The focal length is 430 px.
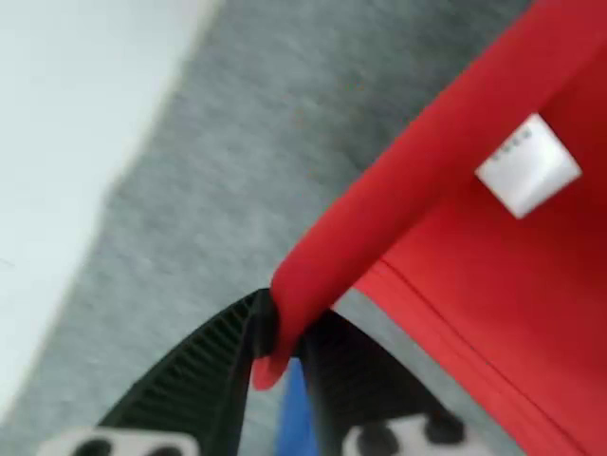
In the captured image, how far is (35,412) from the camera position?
378 mm

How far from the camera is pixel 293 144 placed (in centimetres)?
24.1

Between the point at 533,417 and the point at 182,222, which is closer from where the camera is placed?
the point at 533,417

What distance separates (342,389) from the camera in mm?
91

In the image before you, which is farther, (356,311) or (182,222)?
(182,222)

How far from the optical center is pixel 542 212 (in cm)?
16.7

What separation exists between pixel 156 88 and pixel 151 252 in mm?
111

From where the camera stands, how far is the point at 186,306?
11.15 inches

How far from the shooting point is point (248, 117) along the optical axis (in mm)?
257

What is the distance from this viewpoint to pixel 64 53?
0.238 m

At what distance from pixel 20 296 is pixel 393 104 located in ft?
0.997

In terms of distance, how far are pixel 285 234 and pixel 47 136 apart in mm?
157

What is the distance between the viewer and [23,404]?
0.388 meters

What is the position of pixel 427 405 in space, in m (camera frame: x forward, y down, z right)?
(0.084, 0.034, 0.024)

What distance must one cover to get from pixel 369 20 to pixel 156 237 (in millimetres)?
193

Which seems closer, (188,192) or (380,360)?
(380,360)

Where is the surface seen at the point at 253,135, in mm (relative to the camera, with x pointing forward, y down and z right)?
(255, -56, -29)
